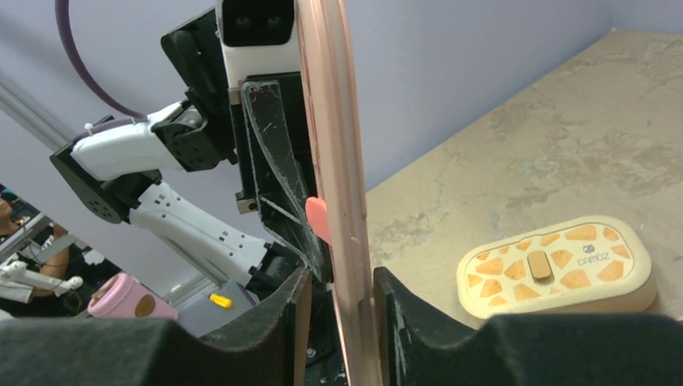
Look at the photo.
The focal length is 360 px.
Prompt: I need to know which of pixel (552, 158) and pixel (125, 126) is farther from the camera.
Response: Pixel (552, 158) is the more distant one.

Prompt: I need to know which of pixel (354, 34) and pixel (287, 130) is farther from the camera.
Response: Pixel (354, 34) is the more distant one.

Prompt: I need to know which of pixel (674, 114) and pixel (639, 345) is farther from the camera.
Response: Pixel (674, 114) is the more distant one.

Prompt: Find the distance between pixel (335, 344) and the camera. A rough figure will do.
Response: Estimated at 52 cm.

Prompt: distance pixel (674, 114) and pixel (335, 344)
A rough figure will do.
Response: It's about 58 cm.

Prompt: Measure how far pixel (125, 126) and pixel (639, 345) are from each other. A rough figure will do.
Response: About 47 cm.

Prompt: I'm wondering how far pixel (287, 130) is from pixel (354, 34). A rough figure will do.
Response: I get 54 cm.

